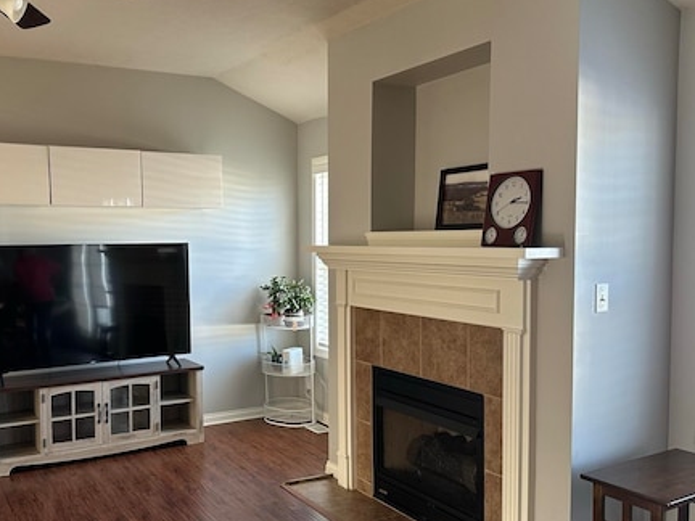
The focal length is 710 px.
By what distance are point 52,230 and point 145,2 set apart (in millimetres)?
1923

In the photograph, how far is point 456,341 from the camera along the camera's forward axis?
135 inches

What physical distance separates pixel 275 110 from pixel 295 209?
2.75ft

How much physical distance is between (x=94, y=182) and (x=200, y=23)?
1.40 m

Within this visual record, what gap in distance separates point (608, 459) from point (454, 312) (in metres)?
0.89

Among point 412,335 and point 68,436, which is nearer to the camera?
point 412,335

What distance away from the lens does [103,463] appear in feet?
15.3

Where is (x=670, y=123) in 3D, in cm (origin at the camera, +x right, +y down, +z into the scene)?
(139, -59, 320)

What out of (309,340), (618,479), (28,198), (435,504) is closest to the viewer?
(618,479)

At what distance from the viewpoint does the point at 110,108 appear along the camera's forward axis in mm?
5099

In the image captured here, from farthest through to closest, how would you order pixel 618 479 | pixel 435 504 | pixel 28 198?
pixel 28 198 → pixel 435 504 → pixel 618 479

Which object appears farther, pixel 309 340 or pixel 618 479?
pixel 309 340

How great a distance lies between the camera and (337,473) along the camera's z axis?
171 inches

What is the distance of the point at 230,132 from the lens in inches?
222

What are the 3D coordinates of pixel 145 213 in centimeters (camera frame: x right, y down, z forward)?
(-152, -36, 525)

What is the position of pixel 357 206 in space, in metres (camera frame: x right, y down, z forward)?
(0.06, -0.31, 4.08)

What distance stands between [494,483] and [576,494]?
415 millimetres

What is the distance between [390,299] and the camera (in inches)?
149

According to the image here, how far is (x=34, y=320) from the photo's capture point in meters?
4.56

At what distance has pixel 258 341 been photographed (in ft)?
19.2

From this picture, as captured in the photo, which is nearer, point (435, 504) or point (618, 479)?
point (618, 479)

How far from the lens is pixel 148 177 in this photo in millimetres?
4996

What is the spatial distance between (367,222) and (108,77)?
2419 millimetres
